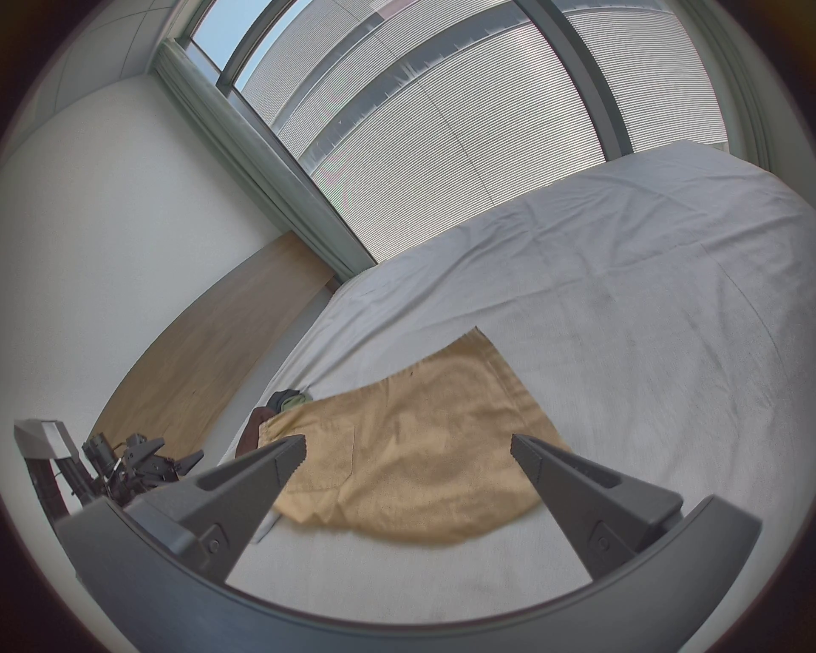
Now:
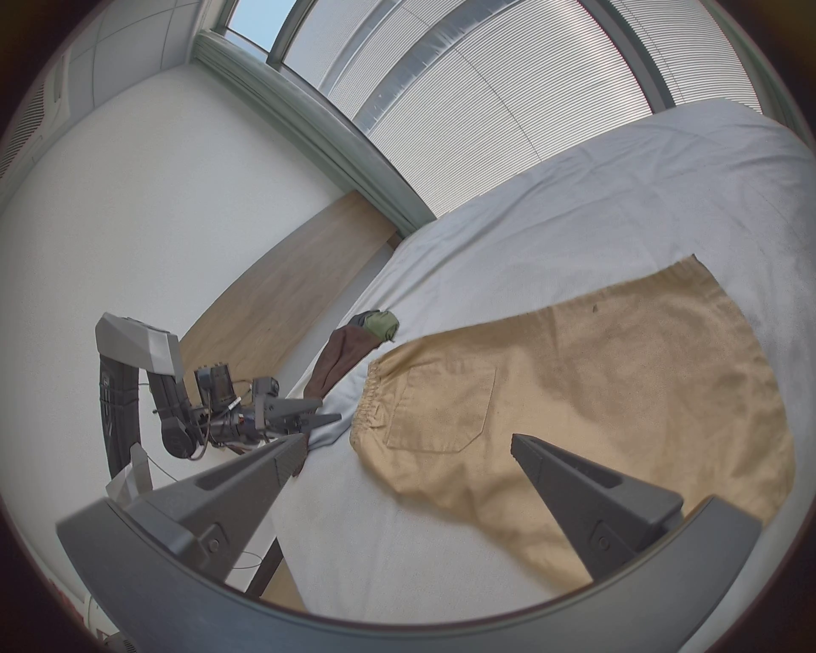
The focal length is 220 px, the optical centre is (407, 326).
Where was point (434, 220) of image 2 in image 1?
[373, 266]
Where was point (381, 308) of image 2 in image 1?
[303, 384]
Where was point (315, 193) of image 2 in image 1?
[249, 234]
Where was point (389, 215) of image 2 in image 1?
[327, 260]
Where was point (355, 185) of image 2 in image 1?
[292, 227]
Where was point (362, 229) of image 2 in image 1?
[297, 275]
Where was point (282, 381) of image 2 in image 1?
[209, 449]
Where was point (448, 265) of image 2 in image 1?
[371, 345]
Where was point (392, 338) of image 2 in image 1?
hidden
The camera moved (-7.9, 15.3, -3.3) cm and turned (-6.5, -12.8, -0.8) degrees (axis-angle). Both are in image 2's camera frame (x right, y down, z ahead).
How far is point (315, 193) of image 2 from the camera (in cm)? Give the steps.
Match in image 1: (249, 234)
Lens distortion: too large to triangulate
Depth by eye ≈ 114.5 cm
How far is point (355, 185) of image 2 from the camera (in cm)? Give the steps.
Match in image 1: (292, 227)
Lens distortion: too large to triangulate
Depth by eye ≈ 120.6 cm
